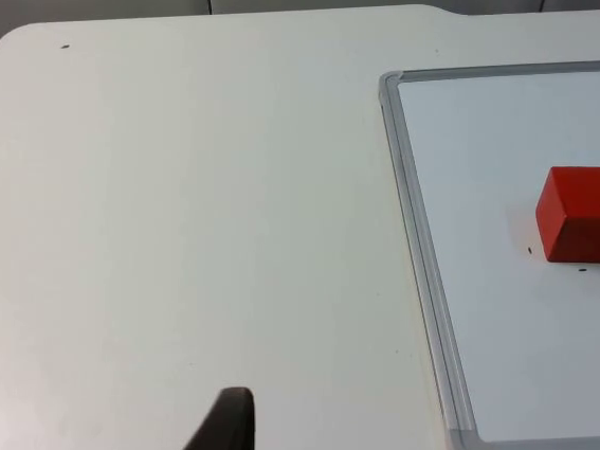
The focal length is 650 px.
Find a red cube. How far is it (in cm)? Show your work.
Pixel: (579, 205)
Edge pixels: (578, 167), (578, 262)
Apparent span = 262 − 167 = 95 px
Actual span ≈ 6.7 cm
Depth = focal length × actual span / apparent span = 650 × 6.7 / 95 = 45.8 cm
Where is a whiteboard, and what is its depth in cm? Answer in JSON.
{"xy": [537, 322], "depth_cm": 44.6}
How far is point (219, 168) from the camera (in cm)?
57.3
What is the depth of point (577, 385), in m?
0.415
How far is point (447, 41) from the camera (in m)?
0.688
